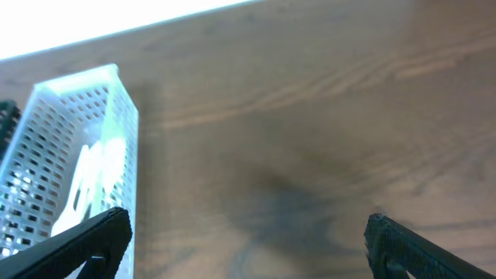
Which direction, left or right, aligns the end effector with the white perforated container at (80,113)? left
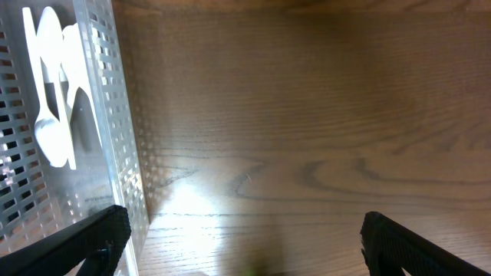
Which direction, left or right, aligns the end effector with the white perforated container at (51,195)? left
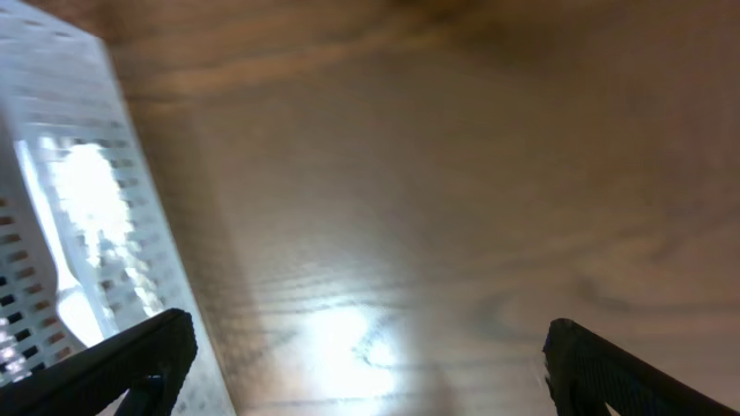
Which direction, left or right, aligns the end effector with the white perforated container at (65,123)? left
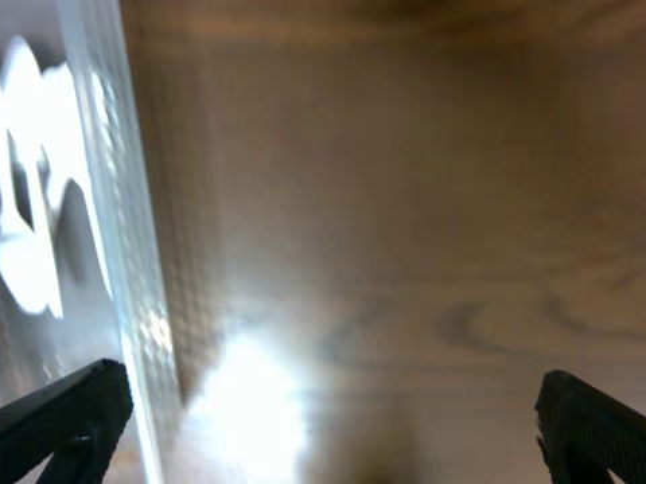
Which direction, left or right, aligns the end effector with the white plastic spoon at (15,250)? left
